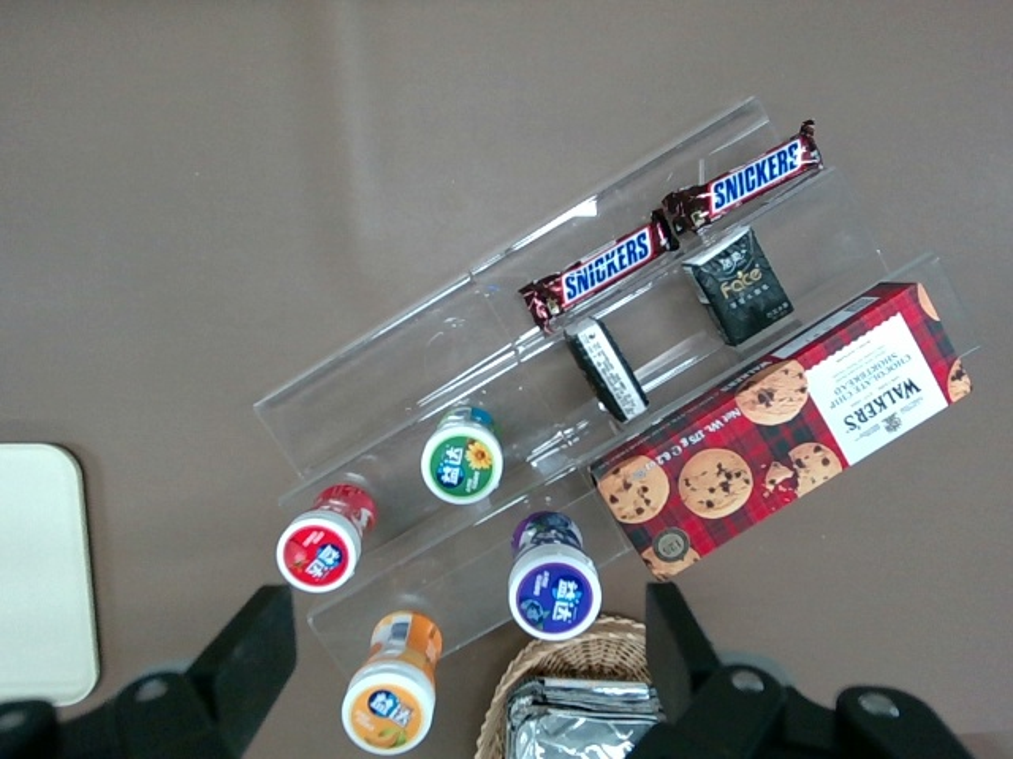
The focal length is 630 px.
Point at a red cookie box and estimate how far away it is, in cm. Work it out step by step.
Position in the image: (792, 429)
Endpoints: (747, 368), (820, 486)
Apparent size = sqrt((820 - 747)^2 + (486 - 368)^2) = 139 px
Physical size ≈ 8.9 cm
Distance = focal length * physical size / apparent size = 630 * 8.9 / 139 = 40.3 cm
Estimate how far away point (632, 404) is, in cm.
45.6
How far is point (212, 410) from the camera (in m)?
0.575
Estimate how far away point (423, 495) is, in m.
0.578
